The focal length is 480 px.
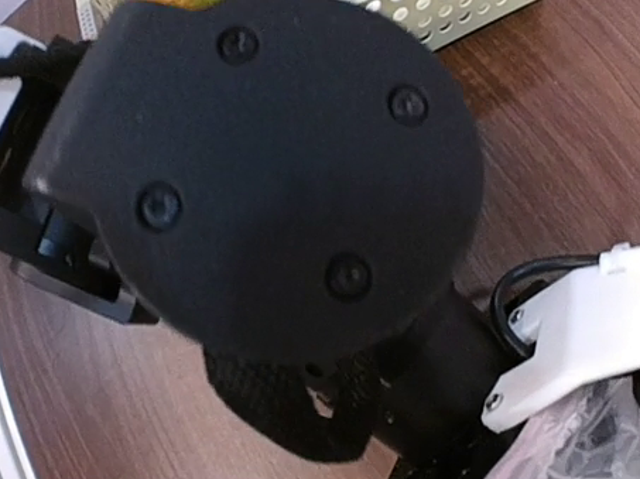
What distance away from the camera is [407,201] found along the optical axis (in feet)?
0.210

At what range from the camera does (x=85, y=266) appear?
131 mm

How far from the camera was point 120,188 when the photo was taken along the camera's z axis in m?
0.062

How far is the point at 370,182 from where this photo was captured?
2.52 inches

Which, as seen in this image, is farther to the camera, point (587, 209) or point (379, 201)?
point (587, 209)

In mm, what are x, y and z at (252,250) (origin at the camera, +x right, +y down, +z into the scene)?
(-9, 1, 61)

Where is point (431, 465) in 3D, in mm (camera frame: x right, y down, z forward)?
(35, 72, 138)

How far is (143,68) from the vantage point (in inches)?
2.53

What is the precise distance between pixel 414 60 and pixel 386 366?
8.9 cm

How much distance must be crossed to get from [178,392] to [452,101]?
0.249 m

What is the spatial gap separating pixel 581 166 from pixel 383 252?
23.1 centimetres

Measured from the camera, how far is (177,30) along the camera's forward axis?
0.066 m

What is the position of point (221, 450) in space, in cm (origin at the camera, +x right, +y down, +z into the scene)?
(-5.7, 11.8, 24.9)

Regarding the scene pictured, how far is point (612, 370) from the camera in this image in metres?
0.098

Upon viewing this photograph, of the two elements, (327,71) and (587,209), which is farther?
(587,209)

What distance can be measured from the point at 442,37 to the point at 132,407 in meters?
0.300

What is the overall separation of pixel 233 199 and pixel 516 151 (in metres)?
0.233

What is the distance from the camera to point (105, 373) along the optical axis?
0.282 m

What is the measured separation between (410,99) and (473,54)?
0.249 m

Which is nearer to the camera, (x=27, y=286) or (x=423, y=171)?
(x=423, y=171)

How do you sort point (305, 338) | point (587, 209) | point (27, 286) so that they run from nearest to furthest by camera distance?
point (305, 338), point (587, 209), point (27, 286)

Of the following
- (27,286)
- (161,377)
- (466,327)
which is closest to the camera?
(466,327)

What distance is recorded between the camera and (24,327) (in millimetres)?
312
